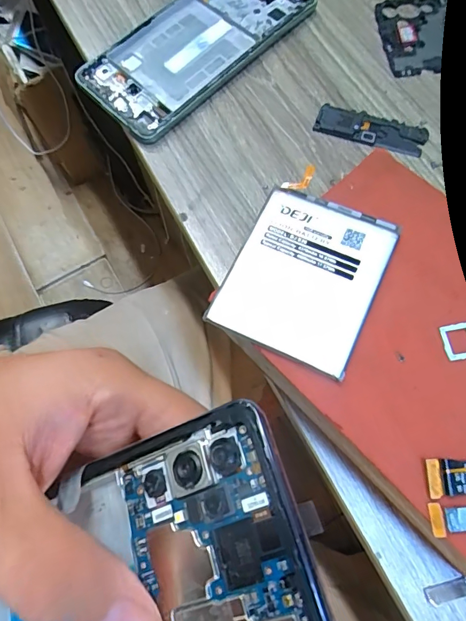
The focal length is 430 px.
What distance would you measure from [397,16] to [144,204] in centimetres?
84.9

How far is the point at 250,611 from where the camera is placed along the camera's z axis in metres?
0.111

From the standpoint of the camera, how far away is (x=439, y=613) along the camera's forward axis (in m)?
0.180

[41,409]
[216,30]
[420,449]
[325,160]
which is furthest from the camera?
[216,30]

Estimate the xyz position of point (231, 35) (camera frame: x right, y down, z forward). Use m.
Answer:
(-0.001, -0.180, 0.281)

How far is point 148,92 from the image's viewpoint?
0.270 m

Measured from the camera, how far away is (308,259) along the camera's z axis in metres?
0.188

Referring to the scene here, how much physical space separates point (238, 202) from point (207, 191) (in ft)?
0.065

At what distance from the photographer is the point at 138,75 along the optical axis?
275mm

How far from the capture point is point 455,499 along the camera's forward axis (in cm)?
15.7

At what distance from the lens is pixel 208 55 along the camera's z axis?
0.912 feet

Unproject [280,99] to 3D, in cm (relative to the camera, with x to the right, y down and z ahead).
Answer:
(3.0, -13.4, 27.2)

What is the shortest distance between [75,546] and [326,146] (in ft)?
0.783

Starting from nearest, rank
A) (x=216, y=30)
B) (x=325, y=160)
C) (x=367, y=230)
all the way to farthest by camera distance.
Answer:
(x=367, y=230), (x=325, y=160), (x=216, y=30)

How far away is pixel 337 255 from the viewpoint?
0.615 feet

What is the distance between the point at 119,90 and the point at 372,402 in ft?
0.792

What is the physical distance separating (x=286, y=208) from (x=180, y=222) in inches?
3.03

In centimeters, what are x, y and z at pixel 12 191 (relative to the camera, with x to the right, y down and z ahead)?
(-58.9, -31.9, 114.5)

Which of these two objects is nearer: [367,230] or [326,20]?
[367,230]

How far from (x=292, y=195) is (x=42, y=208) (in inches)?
42.42

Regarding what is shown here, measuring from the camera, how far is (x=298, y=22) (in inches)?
11.25

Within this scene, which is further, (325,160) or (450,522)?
(325,160)

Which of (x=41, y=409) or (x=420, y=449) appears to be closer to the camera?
(x=41, y=409)
